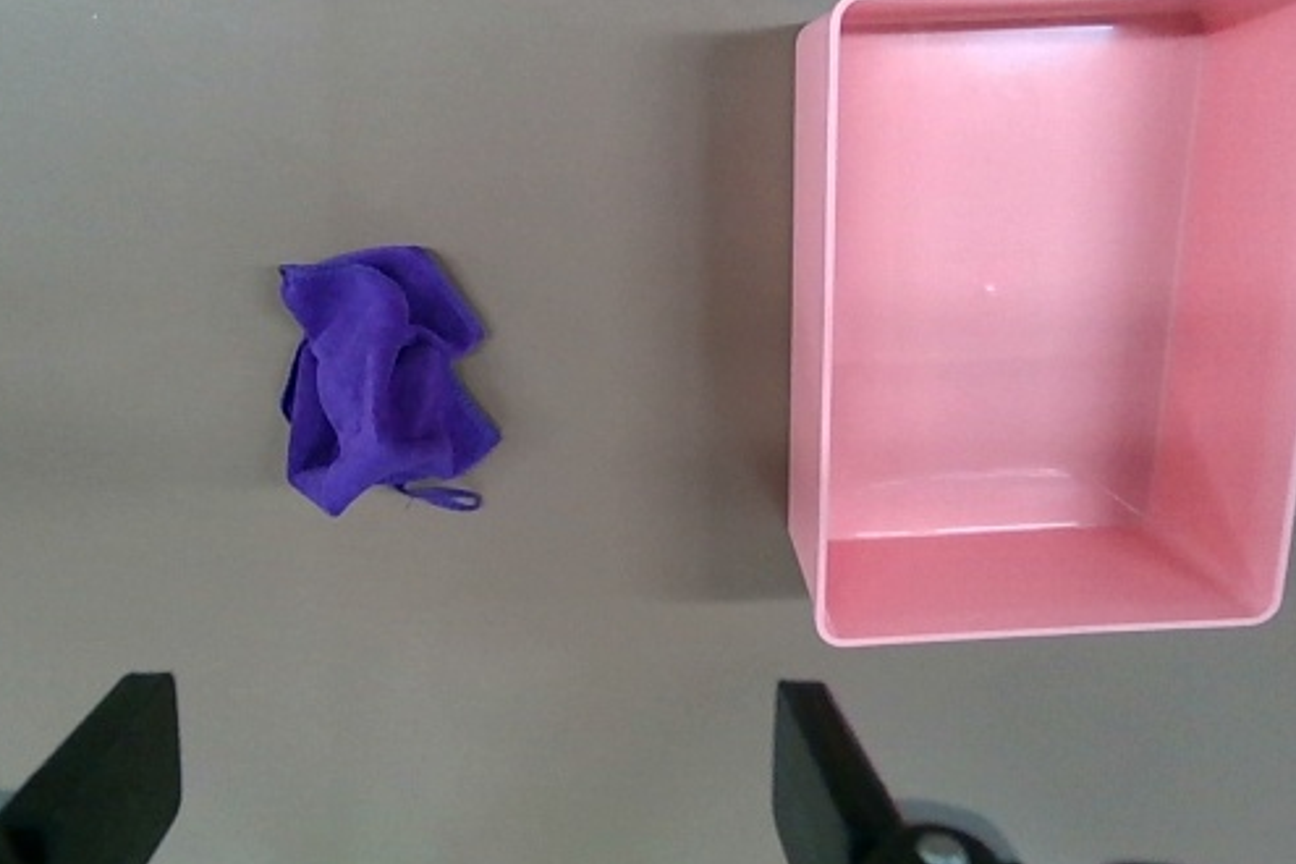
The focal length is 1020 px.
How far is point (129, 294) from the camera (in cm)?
57.0
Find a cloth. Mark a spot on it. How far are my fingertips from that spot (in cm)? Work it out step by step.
Where the fingertips would meet: pixel (486, 700), depth: about 16.4 cm
Cloth: pixel (383, 375), depth: about 51.7 cm
Ahead = object depth - fingertip depth = 51.7 - 16.4 = 35.3 cm
Right of the fingertips: about -7.6 cm
Down from the fingertips: about -3.7 cm
Distance = sqrt(ahead^2 + right^2 + down^2) = sqrt(35.3^2 + (-7.6)^2 + (-3.7)^2) = 36.3 cm
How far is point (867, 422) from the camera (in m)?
0.592
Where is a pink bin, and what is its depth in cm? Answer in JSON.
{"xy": [1059, 310], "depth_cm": 57.6}
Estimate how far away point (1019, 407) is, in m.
0.591
